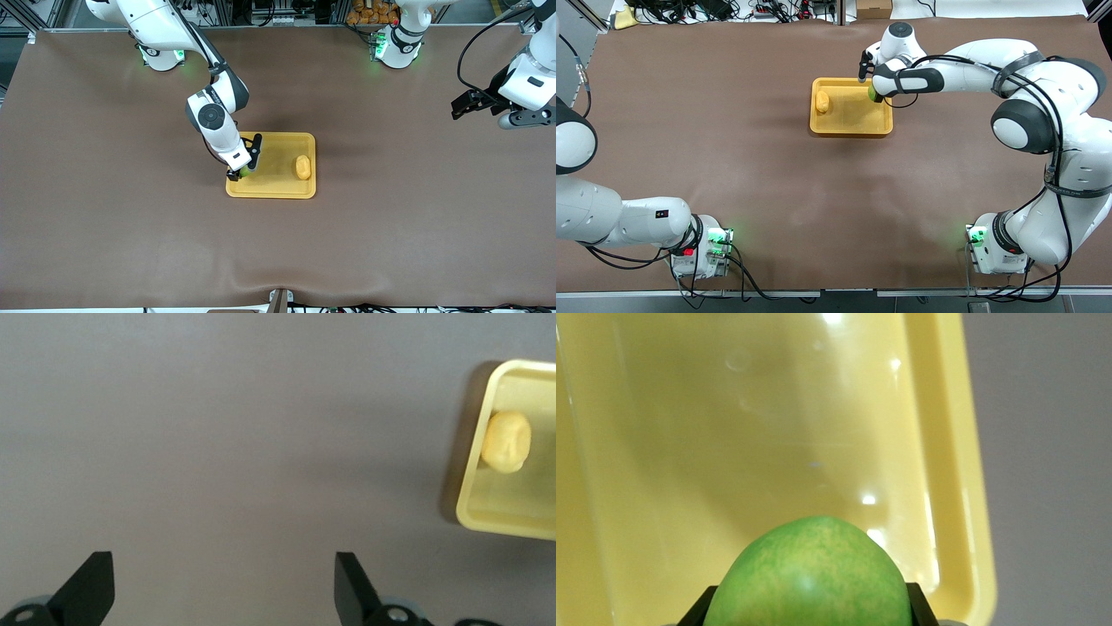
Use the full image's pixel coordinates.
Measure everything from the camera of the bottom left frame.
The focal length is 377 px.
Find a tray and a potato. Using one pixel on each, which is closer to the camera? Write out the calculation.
Tray: at (474, 479), depth ≈ 58.9 cm
Potato: at (506, 441), depth ≈ 53.4 cm
Compare the depths: 53.4 < 58.9
Answer: potato
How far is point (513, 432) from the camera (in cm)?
53.0
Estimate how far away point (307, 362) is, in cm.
56.7
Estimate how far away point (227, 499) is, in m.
0.618
